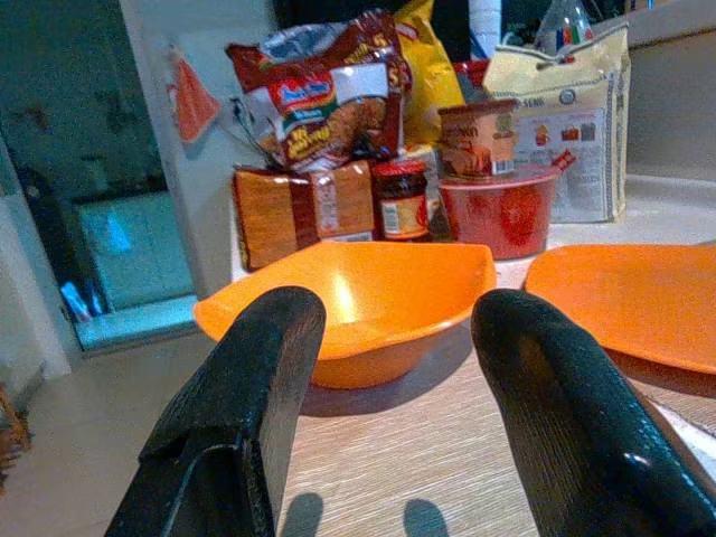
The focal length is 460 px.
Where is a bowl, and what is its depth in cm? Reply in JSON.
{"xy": [498, 213], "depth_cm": 46.1}
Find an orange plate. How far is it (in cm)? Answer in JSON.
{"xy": [392, 295], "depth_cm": 37.1}
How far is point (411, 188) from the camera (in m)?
0.517
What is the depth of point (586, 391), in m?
0.063
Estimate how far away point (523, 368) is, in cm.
8.0
